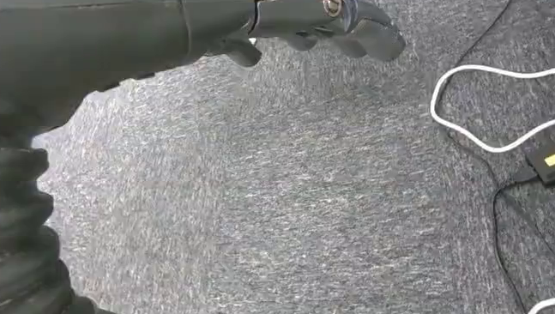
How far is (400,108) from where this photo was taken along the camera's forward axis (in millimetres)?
642

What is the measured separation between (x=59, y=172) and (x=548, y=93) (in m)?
1.240

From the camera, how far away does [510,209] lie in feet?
1.576

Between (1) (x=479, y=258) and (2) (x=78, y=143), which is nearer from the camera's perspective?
(1) (x=479, y=258)

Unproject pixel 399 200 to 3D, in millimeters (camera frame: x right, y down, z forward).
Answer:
(195, 69, 575)

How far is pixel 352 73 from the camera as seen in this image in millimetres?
734

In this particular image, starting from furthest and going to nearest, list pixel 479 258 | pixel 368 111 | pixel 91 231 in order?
pixel 91 231
pixel 368 111
pixel 479 258

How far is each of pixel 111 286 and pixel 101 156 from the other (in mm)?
395

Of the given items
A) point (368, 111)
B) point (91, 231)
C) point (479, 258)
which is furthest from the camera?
point (91, 231)

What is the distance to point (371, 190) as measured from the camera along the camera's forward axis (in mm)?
608

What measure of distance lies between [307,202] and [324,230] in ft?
0.216

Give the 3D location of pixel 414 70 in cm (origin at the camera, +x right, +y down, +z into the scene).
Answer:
(25.3, -15.9, 65.9)

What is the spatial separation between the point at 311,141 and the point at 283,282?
0.266 metres

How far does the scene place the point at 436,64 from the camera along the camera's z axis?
64.1 centimetres

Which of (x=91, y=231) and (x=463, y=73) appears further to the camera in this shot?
(x=91, y=231)

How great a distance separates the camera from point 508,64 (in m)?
0.570

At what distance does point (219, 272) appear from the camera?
2.319 ft

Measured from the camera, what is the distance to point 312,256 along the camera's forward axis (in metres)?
0.617

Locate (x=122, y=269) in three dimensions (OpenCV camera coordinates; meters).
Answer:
(-0.346, 0.253, 0.845)

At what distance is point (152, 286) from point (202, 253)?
0.456 feet

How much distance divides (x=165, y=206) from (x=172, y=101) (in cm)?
30.6

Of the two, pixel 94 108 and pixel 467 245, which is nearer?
pixel 467 245

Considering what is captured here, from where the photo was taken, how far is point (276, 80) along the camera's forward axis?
84.1 cm
